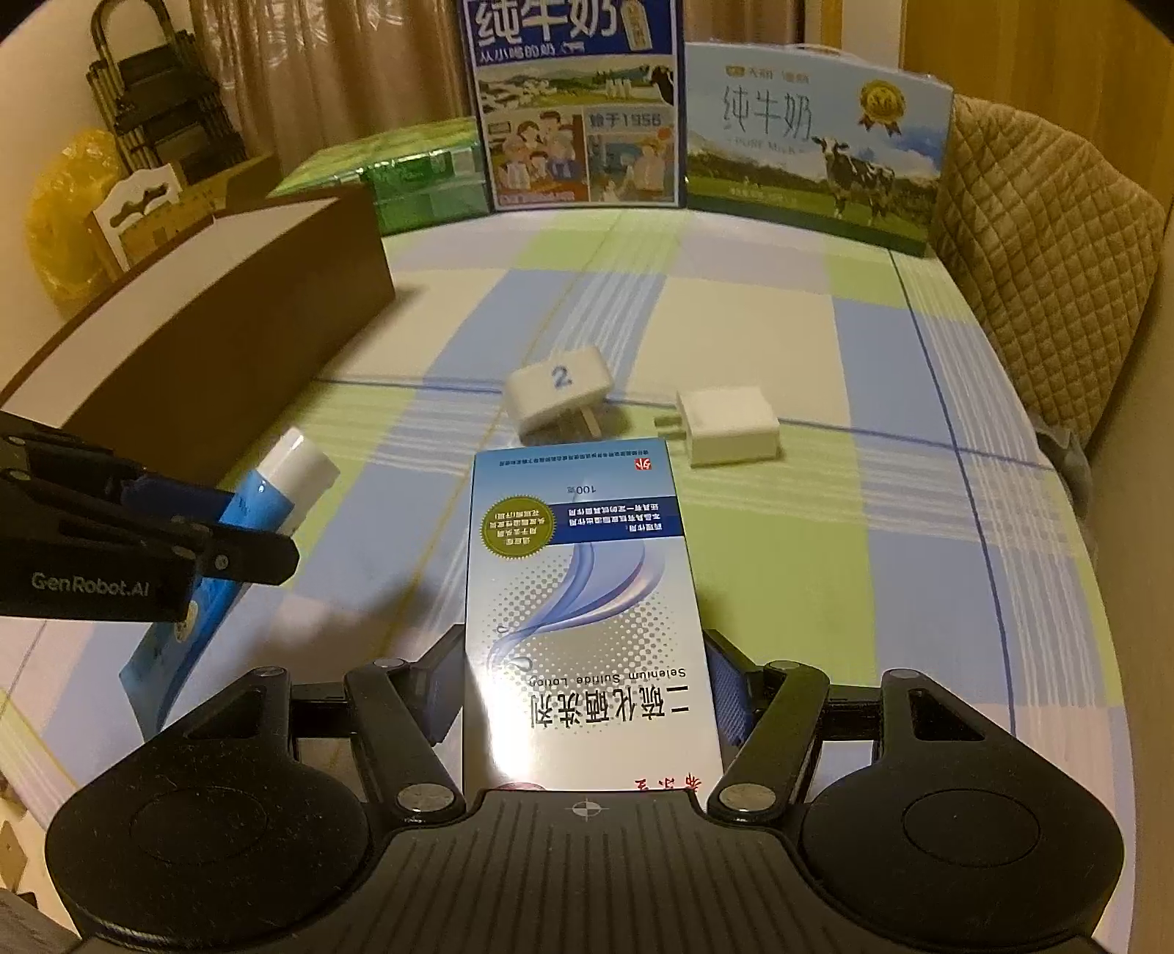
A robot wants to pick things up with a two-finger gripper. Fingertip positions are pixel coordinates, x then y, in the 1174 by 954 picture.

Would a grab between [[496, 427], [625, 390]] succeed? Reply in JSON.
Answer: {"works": true}

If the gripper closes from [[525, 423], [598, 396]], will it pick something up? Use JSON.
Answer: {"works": false, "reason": "too_narrow"}

